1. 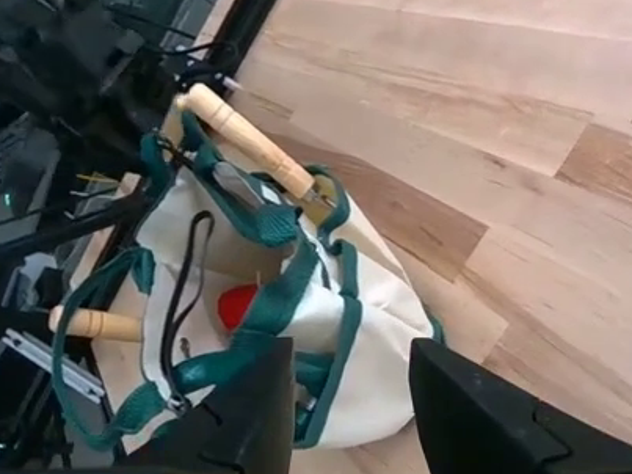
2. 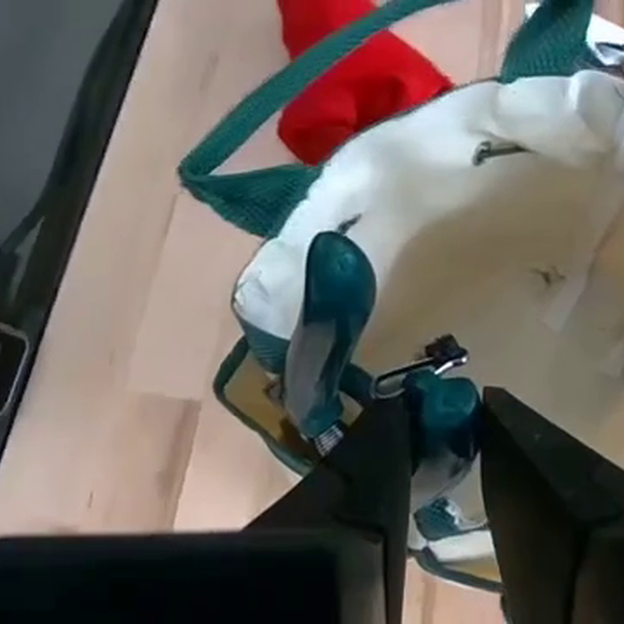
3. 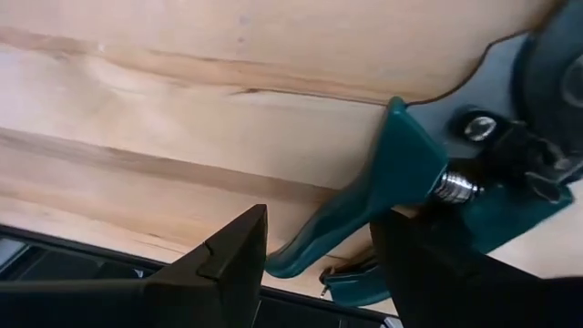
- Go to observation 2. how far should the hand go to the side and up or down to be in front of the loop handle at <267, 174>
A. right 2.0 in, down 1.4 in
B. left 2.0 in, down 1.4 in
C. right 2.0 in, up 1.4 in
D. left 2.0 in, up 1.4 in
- D
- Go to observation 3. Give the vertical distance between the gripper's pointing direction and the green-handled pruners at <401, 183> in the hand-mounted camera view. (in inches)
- Up 0.8 in.
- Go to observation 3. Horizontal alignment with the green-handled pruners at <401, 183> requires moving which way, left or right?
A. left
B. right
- B
